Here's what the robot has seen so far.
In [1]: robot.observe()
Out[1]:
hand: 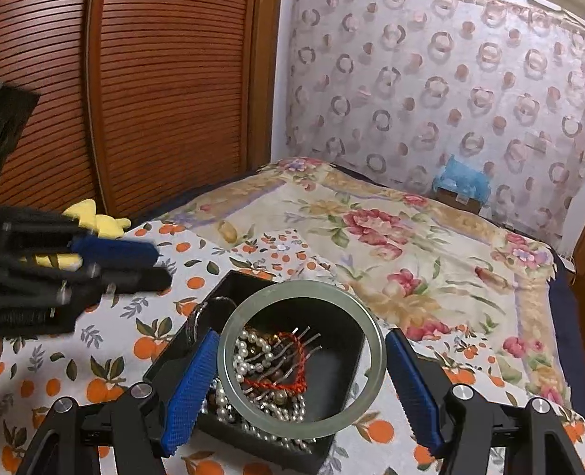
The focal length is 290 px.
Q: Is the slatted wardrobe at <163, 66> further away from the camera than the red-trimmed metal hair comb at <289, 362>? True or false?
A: True.
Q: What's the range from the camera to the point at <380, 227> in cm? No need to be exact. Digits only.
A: 103
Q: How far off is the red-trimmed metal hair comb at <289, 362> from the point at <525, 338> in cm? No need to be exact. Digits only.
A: 75
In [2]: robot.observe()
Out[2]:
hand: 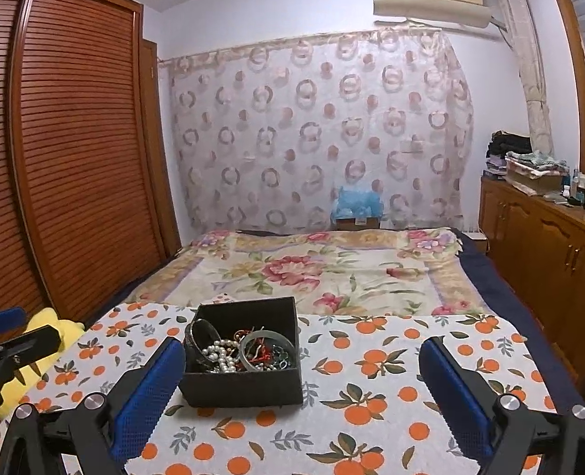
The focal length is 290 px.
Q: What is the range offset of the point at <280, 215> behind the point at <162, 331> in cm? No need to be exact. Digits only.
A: 186
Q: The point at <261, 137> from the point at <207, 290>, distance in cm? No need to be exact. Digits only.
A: 139
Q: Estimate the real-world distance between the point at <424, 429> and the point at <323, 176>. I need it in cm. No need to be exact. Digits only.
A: 201
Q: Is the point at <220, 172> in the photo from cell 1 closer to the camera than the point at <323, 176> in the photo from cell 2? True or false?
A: True.
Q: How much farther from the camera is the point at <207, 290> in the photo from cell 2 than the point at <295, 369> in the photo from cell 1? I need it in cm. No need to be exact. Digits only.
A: 87
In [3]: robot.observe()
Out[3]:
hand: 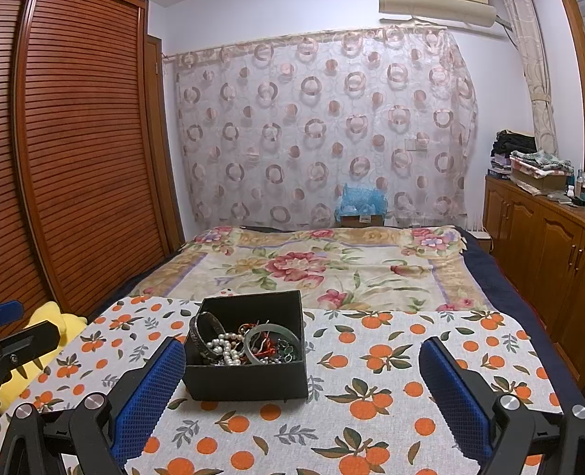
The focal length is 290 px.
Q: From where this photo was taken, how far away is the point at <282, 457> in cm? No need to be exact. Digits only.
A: 20
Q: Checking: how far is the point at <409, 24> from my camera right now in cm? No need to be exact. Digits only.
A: 157
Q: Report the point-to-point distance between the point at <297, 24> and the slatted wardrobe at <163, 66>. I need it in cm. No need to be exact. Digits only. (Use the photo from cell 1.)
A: 149
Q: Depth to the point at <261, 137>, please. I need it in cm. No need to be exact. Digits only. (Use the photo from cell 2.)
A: 208
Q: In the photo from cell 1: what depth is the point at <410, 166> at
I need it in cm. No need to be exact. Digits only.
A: 185
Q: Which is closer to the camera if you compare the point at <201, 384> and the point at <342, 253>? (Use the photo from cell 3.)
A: point at <201, 384>
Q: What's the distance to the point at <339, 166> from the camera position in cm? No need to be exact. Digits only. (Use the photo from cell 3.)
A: 208
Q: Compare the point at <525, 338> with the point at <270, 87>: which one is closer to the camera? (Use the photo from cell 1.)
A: point at <525, 338>
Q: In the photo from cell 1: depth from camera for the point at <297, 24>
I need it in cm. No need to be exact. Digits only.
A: 176
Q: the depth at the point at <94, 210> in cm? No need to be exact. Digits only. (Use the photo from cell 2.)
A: 95
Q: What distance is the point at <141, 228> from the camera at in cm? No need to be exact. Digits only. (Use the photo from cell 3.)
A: 123
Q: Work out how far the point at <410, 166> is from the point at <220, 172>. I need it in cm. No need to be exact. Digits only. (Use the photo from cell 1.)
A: 130
